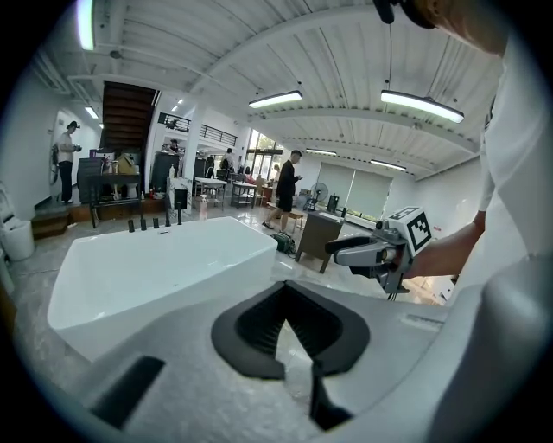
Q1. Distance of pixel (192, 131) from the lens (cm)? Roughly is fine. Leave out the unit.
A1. 234

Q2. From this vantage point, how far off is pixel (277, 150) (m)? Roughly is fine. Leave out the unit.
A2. 5.55

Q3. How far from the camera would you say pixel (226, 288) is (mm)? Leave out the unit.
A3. 753

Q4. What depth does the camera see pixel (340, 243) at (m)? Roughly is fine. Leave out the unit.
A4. 0.24

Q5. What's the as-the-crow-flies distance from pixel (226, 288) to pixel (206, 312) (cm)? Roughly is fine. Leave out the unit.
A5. 21

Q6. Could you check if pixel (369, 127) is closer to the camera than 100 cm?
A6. nope

